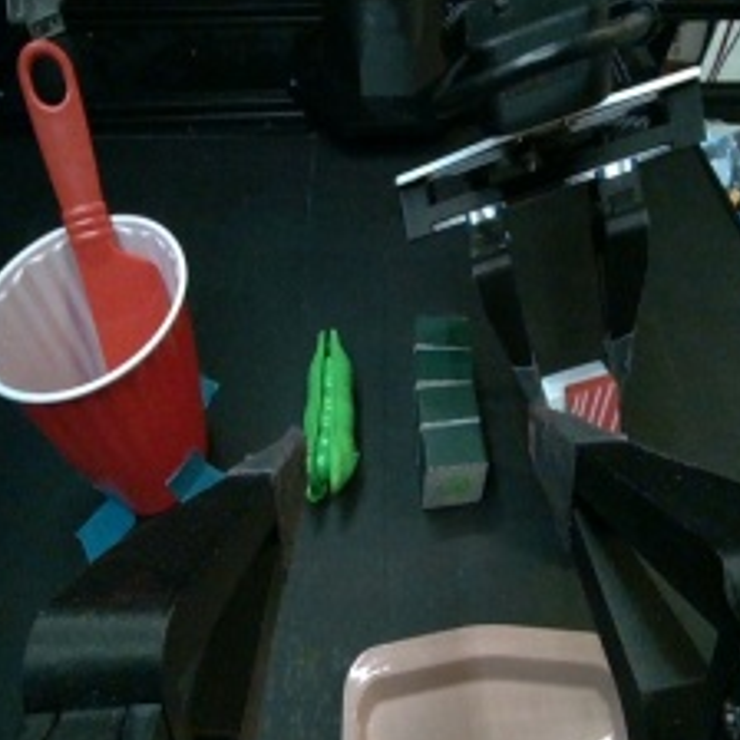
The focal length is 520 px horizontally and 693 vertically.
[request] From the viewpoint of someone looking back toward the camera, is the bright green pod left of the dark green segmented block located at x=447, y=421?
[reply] No
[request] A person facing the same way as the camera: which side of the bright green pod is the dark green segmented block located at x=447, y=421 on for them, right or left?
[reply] Right
